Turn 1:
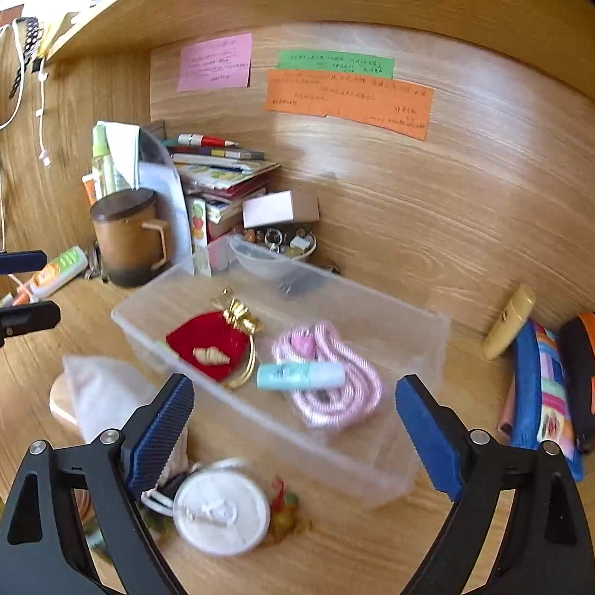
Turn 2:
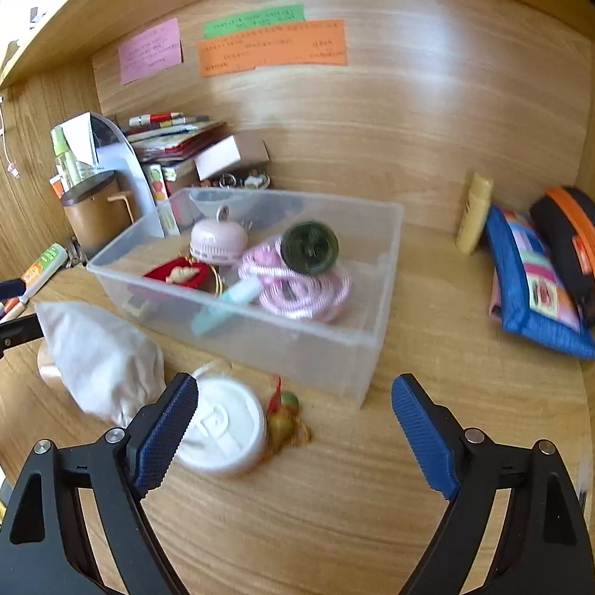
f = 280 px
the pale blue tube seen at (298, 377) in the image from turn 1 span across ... 1 in
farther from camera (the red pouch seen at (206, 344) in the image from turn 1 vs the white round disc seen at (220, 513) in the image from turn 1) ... the red pouch
